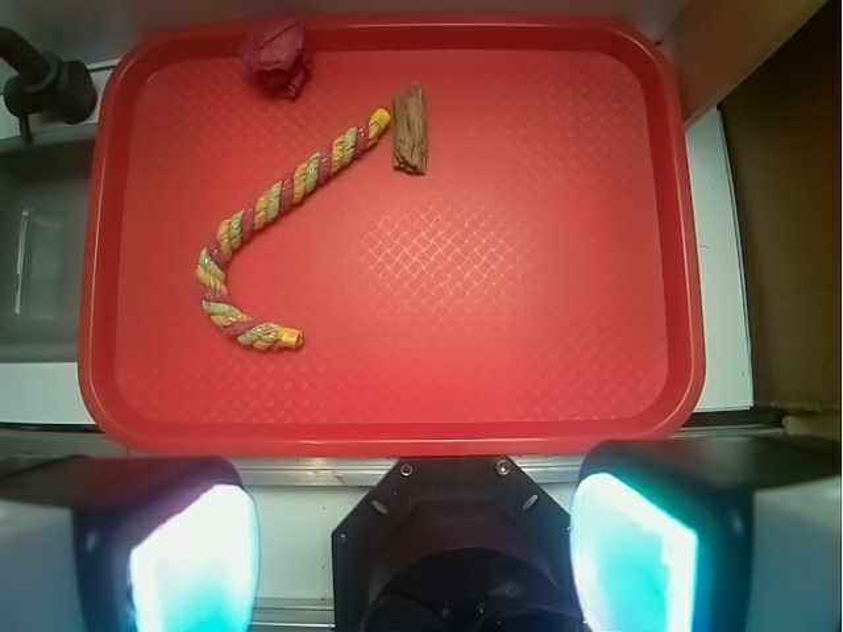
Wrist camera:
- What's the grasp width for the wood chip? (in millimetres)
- Roughly 22 millimetres.
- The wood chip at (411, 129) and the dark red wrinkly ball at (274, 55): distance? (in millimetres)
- Roughly 102 millimetres.
